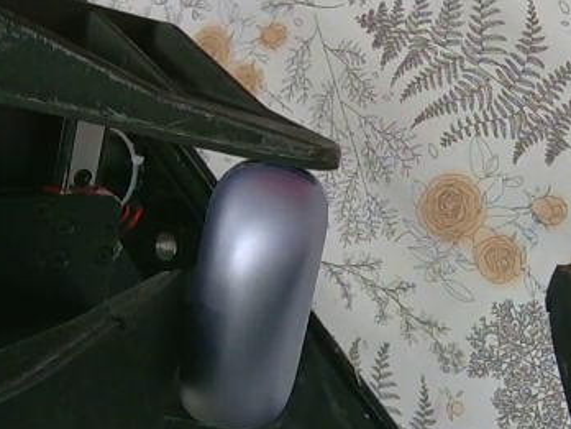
[request] Which of the surface at x=243, y=398 and the surface at x=7, y=249 is at the front, depth-wise? Tell me briefly.
[reply] The surface at x=243, y=398, I think.
[request] Let me know the depth of the surface at x=358, y=278. Tell me briefly.
[reply] The depth is 404mm.
[request] i need the depth for the surface at x=281, y=99
Tell me briefly.
[reply] 441mm, roughly.
[request] Under 240mm from the camera, the surface at x=301, y=50? (yes/no)
[reply] no
[request] Which one is more distant from the lens: the surface at x=537, y=408 or the surface at x=386, y=104? Tell me briefly.
[reply] The surface at x=386, y=104 lies farther out.
